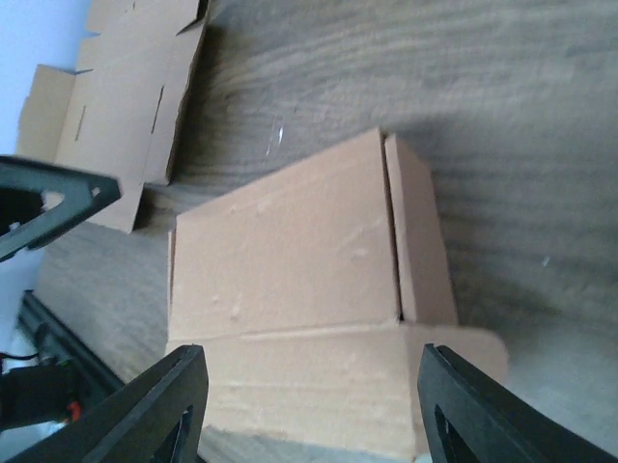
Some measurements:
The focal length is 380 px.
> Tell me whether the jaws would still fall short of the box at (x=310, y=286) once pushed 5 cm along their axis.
yes
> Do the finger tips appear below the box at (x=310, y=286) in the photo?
yes
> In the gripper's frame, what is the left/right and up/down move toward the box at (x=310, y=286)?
0.1 cm left, 3.2 cm down
